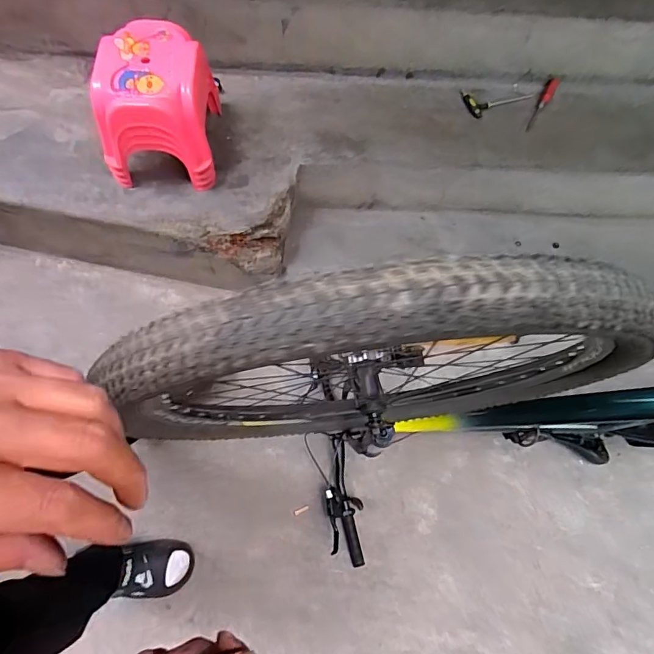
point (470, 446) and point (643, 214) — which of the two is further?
point (643, 214)

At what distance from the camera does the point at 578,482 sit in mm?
1314

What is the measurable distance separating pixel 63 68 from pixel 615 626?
2.008 m

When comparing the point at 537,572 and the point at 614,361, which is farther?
the point at 537,572

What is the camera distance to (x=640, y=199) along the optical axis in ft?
4.583

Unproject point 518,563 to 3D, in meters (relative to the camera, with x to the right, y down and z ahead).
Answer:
(0.478, 0.590, 1.202)

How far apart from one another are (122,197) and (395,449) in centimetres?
93.8

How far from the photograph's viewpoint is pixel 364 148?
1.259m

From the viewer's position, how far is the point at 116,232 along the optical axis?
1191mm

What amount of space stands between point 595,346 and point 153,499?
1070 mm

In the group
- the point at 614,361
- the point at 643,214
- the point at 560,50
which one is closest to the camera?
the point at 614,361

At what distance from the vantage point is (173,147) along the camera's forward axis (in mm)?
1051

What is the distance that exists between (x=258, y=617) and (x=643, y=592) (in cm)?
97.3

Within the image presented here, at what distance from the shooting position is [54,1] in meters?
1.118

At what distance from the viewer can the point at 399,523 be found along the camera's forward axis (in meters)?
1.242

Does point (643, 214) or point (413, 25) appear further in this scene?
point (643, 214)

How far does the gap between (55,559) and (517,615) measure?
127.9 cm

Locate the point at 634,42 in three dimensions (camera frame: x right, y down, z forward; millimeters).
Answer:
(831, -768, 1299)

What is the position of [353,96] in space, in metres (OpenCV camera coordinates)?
(0.075, -0.654, 1.367)

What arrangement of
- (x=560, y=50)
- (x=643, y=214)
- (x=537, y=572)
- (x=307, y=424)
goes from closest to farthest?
(x=307, y=424) < (x=537, y=572) < (x=560, y=50) < (x=643, y=214)

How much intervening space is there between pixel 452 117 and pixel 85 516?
140.0 centimetres

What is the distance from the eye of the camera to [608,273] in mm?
365

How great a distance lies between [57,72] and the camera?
4.153ft
